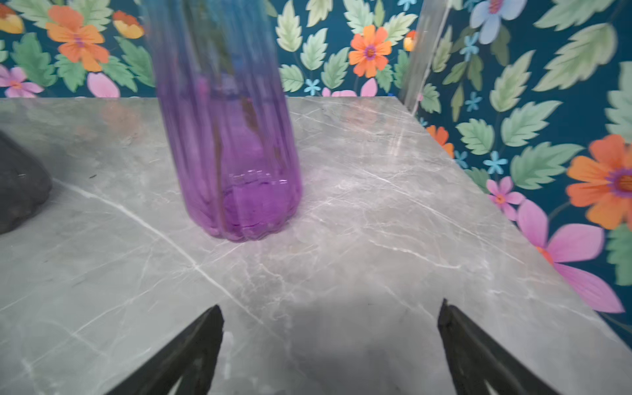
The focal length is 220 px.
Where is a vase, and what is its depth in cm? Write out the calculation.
Location: (220, 95)
Edges: (165, 127), (286, 102)
Size in pixels = √((286 - 165)² + (127 - 102)²) = 124 px
Real size ≈ 8.5 cm
Distance from the camera = focal length × real size / size in pixels = 220 × 8.5 / 124 = 15.1 cm
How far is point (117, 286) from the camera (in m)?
0.173
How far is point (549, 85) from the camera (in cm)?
26.7
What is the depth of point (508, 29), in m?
0.308
